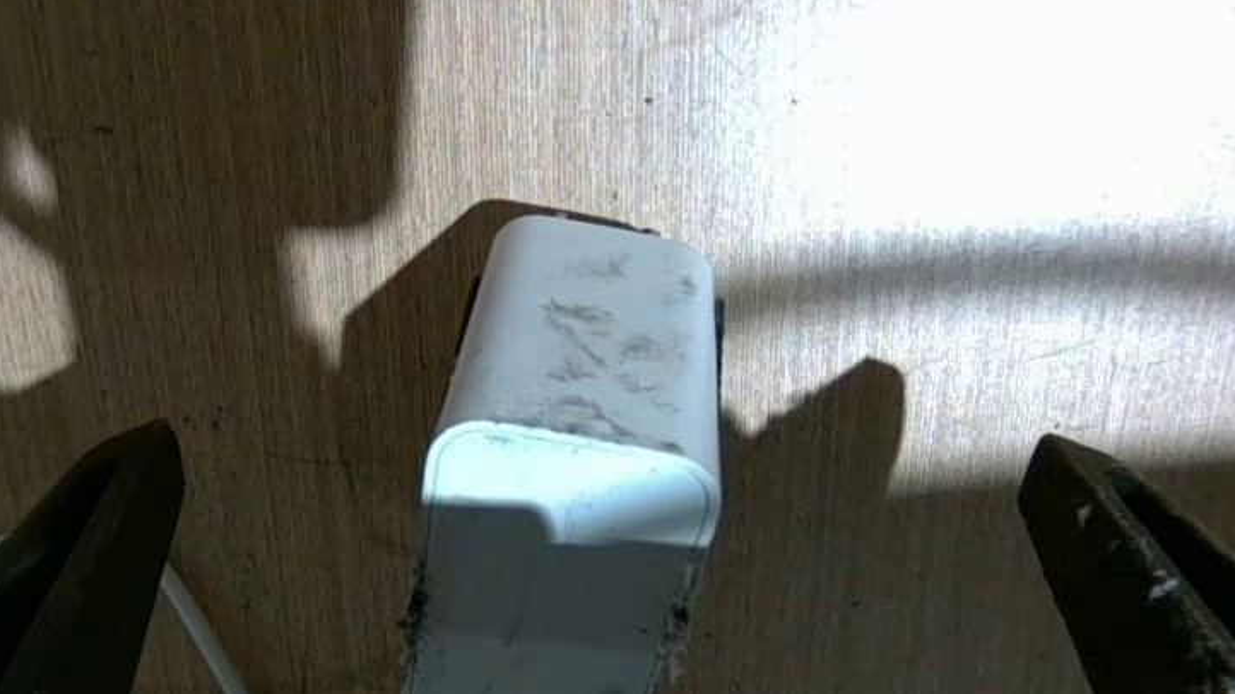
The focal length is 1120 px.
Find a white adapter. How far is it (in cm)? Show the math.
Location: (573, 458)
Opposite edges: (422, 483), (712, 535)
Size in the image = √((712 − 422)² + (535 − 483)²) = 295 px
Real size ≈ 2.7 cm
Depth = focal length × real size / size in the image = 1120 × 2.7 / 295 = 10.3 cm
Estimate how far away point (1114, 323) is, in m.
0.149
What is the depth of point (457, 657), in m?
0.113
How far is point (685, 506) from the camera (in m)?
0.102
